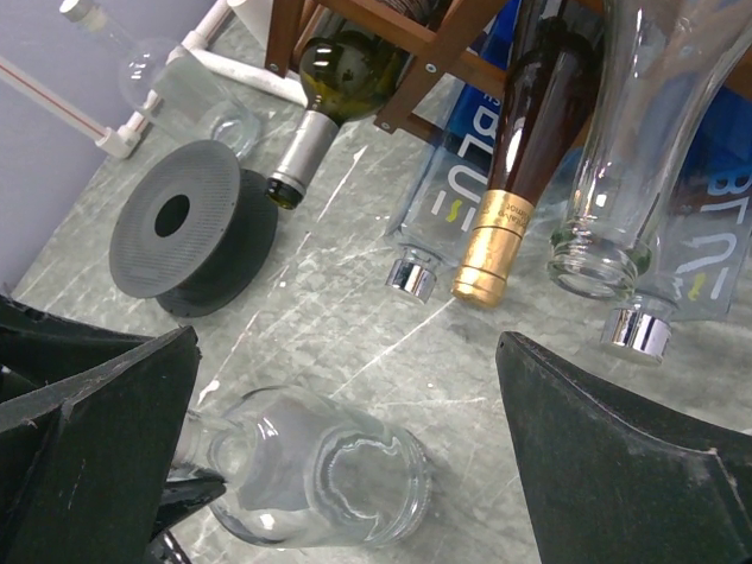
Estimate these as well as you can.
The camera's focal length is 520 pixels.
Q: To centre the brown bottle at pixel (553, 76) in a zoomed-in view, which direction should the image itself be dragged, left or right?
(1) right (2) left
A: (2) left
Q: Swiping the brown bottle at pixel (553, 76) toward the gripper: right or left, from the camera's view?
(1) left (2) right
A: (1) left
